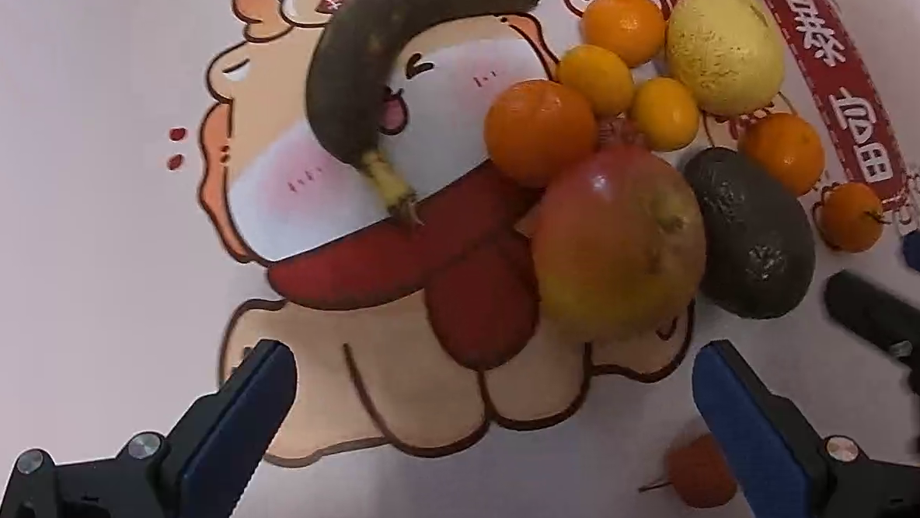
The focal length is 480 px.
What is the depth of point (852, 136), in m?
0.256
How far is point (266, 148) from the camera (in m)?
0.194
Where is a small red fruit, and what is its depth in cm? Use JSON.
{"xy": [702, 471], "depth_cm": 15.7}
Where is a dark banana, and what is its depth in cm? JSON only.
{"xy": [383, 41], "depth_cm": 19.1}
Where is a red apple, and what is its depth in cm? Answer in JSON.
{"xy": [616, 243], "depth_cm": 13.9}
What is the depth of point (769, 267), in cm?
16.2
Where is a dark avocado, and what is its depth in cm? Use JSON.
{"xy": [753, 231], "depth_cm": 16.7}
